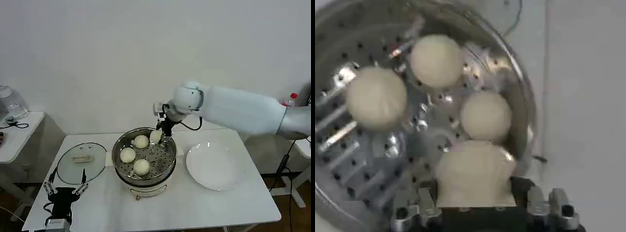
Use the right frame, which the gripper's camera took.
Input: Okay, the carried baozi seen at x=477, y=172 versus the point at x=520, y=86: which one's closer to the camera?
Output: the carried baozi seen at x=477, y=172
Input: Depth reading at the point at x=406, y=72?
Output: about 35.0 centimetres
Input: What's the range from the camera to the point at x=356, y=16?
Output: about 29.9 centimetres
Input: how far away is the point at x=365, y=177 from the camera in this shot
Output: about 29.9 centimetres
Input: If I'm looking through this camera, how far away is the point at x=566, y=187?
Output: about 49.5 centimetres
